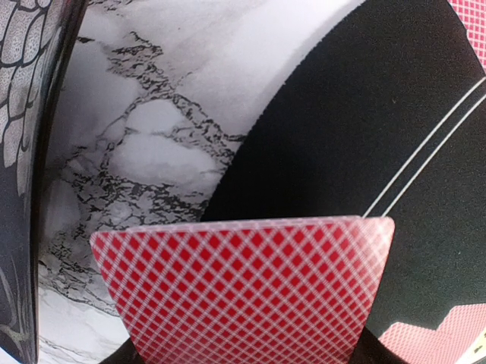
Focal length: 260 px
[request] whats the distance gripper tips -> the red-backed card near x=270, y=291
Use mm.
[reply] 54
